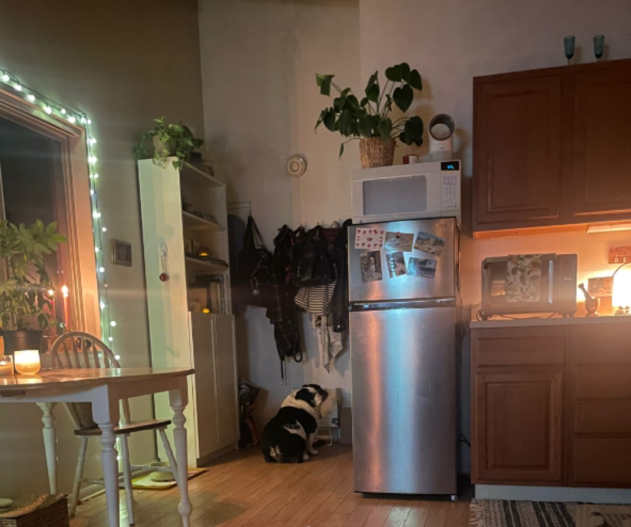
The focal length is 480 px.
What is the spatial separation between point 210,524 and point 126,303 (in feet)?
4.56

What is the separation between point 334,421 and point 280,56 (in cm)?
294

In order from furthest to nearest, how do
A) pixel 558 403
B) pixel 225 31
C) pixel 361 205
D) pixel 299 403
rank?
pixel 225 31 → pixel 299 403 → pixel 361 205 → pixel 558 403

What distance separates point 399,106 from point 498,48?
686 millimetres

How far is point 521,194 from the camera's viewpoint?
97.7 inches

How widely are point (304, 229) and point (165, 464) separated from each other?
1.95 metres

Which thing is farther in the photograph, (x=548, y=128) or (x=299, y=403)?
(x=299, y=403)

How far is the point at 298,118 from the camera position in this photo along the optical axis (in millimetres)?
3941

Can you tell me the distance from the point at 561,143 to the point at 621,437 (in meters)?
1.41

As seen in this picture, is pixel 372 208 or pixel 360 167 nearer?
pixel 372 208

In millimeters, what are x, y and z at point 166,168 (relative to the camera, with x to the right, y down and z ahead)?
(-946, -604, 3068)

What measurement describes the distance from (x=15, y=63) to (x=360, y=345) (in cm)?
212

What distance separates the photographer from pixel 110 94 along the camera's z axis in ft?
9.67

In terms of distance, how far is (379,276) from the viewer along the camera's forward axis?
2.46 meters

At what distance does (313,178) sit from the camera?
3.90 m

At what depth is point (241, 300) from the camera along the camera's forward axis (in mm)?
3824

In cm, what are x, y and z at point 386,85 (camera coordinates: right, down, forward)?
(43, -109, 296)

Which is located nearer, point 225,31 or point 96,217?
point 96,217

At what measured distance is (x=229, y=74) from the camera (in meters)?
4.08

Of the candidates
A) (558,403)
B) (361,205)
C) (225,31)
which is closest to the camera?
(558,403)

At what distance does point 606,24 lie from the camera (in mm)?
2623

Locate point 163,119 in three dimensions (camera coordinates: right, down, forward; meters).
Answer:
(-0.97, -0.92, 3.09)

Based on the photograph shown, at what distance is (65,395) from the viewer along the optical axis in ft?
5.03
